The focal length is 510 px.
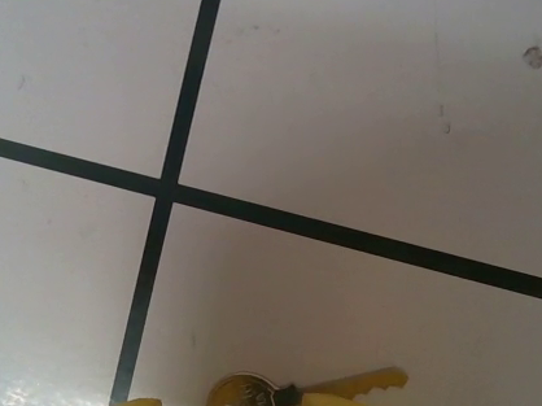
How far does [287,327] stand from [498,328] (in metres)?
0.041

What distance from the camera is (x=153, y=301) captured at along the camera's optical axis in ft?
0.355

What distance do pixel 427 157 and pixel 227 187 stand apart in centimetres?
4.0

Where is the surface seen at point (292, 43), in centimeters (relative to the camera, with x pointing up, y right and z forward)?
(3.1, 0.4, 10.4)

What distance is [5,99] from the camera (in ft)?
0.356

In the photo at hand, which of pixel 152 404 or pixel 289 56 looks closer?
pixel 152 404

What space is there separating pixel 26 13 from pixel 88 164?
0.035 meters

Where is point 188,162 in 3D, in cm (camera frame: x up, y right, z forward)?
(0.8, -1.7, 10.7)

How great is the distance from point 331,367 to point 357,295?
1.6 cm

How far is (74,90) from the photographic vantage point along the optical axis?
10.8 cm

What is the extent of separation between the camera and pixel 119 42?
107mm

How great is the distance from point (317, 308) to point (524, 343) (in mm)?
41

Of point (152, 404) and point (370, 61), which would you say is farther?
point (370, 61)

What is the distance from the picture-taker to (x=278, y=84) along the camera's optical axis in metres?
0.105

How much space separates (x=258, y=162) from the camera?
106 mm

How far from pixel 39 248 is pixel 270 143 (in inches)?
2.20

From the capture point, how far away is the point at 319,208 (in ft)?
0.345

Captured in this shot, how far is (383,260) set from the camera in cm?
10.5

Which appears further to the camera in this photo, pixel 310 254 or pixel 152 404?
pixel 310 254

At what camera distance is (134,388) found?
0.358 feet

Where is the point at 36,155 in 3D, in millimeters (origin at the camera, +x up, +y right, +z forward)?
(11, -51, 109)
